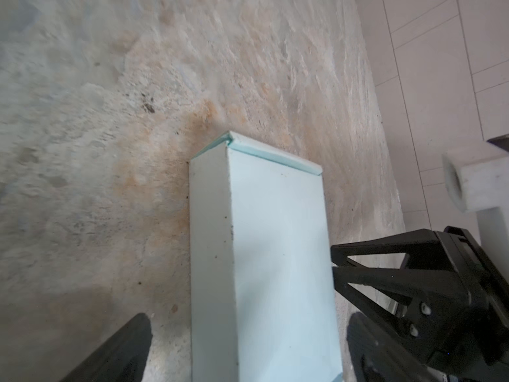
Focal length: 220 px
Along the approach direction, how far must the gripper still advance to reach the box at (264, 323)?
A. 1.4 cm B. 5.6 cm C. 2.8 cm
A
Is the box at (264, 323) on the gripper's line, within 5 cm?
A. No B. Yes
B
